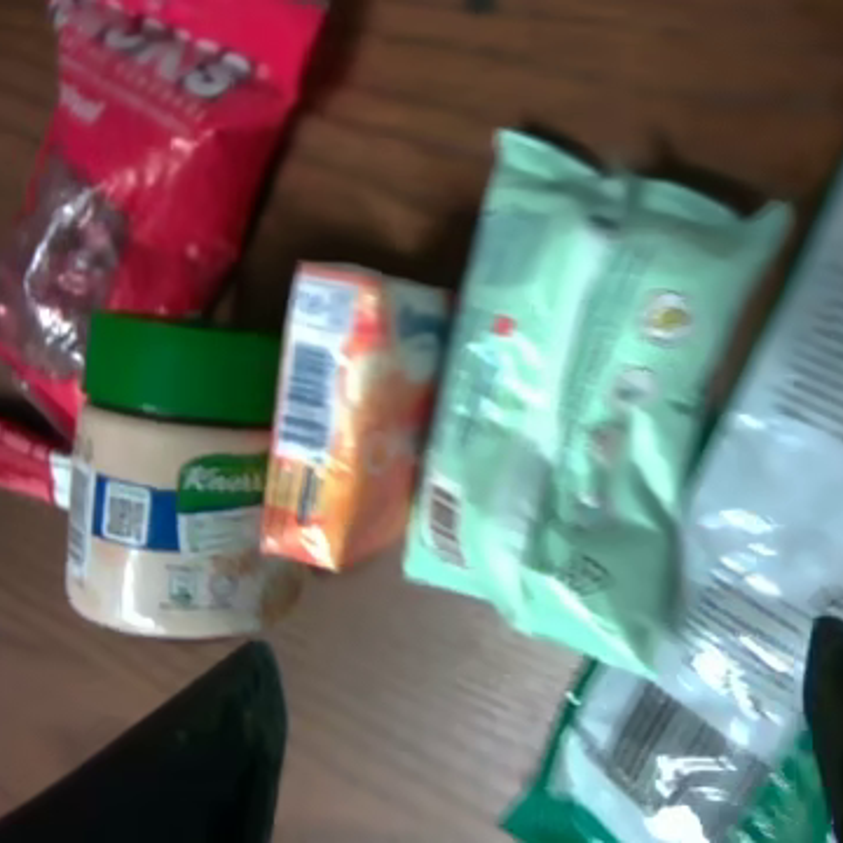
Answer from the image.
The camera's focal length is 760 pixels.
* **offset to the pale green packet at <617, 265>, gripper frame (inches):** right by 1, up by 1, forward by 4
